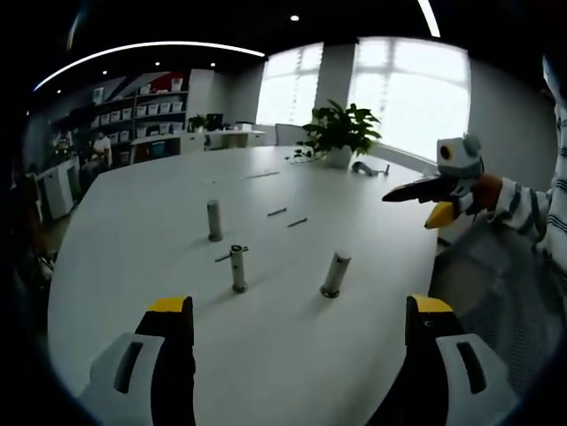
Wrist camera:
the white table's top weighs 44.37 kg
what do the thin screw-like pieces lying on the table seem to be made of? metal, by the look of it
Which one is more distant from the lens: pixel (416, 133) or the pins at (213, 221)? Pixel (416, 133).
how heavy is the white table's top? 44.37 kg
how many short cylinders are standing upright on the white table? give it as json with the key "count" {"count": 3}
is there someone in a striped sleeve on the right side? yes, there is
